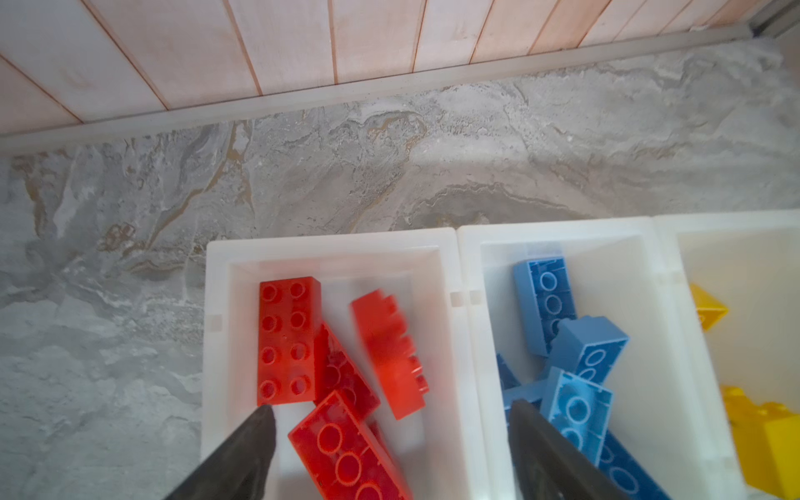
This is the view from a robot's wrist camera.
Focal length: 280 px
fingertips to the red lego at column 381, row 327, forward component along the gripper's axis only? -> 0.070m.
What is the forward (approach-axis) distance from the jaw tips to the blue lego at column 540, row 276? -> 0.116m.
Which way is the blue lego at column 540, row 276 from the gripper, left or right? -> Right.
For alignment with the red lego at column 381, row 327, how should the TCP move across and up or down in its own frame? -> Left 0.005m / down 0.021m.
